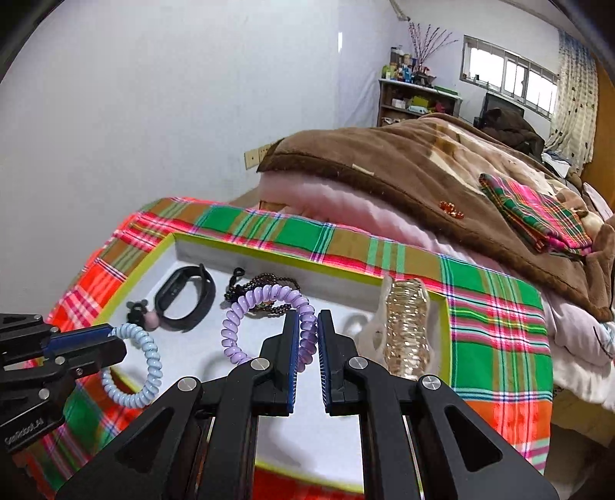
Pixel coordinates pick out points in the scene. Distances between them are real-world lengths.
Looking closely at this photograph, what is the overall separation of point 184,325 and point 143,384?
67 mm

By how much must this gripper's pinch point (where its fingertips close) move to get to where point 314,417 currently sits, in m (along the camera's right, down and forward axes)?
(0.005, 0.072, 0.005)

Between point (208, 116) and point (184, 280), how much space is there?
0.889 m

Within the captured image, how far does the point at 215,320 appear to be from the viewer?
0.622 ft

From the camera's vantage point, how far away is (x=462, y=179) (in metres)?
0.482

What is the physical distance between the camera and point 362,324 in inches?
7.36

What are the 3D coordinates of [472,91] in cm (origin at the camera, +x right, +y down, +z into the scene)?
(159.7, -160.0, 140.2)

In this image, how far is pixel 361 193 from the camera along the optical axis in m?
0.360

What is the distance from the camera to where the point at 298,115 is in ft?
3.889

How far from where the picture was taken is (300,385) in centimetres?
15.1

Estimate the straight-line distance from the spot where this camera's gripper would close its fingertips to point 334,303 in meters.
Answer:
0.077

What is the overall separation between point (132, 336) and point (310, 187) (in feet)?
1.125

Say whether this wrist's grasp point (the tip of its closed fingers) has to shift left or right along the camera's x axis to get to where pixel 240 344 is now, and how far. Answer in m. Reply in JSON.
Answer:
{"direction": "left", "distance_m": 0.054}

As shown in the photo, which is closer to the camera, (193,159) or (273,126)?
(193,159)

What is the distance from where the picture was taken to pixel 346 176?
366 millimetres

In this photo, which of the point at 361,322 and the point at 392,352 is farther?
the point at 361,322

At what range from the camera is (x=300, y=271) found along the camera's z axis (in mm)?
203

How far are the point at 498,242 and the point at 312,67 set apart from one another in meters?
1.346

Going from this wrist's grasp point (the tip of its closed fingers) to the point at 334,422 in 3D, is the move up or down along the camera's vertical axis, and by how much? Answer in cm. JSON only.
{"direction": "down", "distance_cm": 7.5}

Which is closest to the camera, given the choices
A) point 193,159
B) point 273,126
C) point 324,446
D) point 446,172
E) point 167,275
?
point 324,446

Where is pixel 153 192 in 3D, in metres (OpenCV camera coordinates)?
(-0.605, -0.260, 0.777)

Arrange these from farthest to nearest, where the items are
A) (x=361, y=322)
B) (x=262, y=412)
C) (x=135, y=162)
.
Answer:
1. (x=135, y=162)
2. (x=361, y=322)
3. (x=262, y=412)

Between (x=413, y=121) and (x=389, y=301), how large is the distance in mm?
960

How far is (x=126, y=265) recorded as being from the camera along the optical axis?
9.32 inches

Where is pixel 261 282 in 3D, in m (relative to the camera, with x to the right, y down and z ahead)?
(-0.038, 0.021, 0.202)

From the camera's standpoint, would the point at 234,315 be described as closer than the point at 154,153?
Yes

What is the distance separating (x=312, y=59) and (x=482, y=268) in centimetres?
140.6
